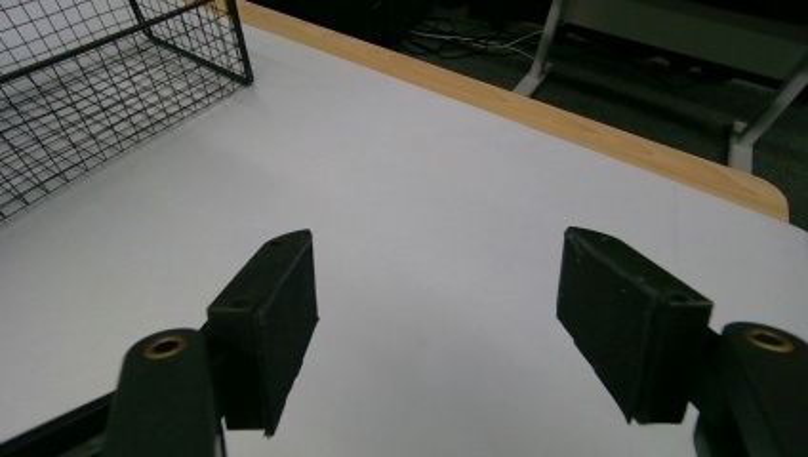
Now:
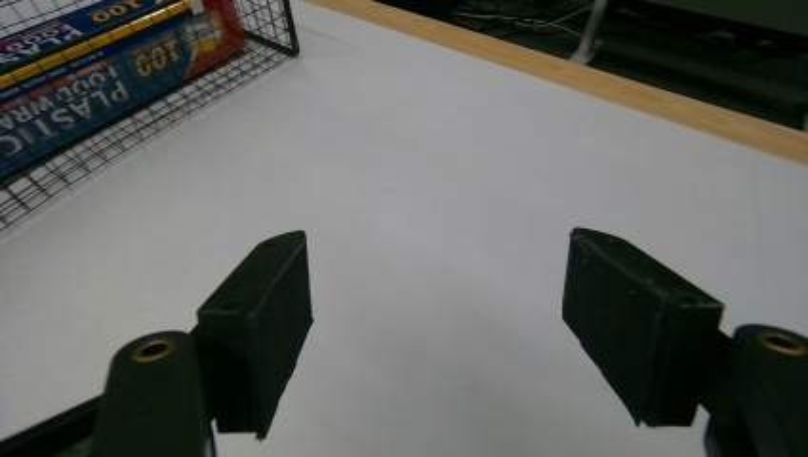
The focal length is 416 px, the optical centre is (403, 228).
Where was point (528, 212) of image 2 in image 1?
[474, 241]
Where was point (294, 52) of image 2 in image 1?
[248, 81]
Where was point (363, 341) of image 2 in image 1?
[315, 373]
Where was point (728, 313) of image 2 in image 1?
hidden
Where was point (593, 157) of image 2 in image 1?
[534, 187]
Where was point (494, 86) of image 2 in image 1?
[443, 118]
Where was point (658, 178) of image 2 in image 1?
[591, 207]
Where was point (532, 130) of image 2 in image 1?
[478, 161]
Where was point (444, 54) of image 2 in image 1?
[397, 85]
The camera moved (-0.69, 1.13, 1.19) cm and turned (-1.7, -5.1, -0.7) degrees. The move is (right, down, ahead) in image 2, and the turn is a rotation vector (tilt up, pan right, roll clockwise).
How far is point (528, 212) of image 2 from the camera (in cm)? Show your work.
Same point in image 1: (474, 241)
Lens distortion: small
With the camera's turn undone = (474, 241) rotated by (1.7, 5.1, 0.7) degrees = (513, 230)
Parallax in y = 230 − 212 = 18 px
Pixels from centre = 230 − 228 = 2 px
Depth = (focal length × move down − pixels from centre × move ahead) ÷ parallax = (416 × 1.13 − 2 × 1.19) ÷ 18 = (470.08 − 2.38) ÷ 18 = 467.7 ÷ 18 = 26.0 cm
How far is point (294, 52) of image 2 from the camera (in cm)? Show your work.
Same point in image 1: (248, 81)
Lens distortion: small
With the camera's turn undone = (248, 81) rotated by (1.7, 5.1, 0.7) degrees = (289, 70)
Parallax in y = 70 − 52 = 18 px
Pixels from centre = 70 − 228 = -158 px
Depth = (focal length × move down − pixels from centre × move ahead) ÷ parallax = (416 × 1.13 − (-158) × 1.19) ÷ 18 = (470.08 − (-188.02)) ÷ 18 = 658.1 ÷ 18 = 36.6 cm
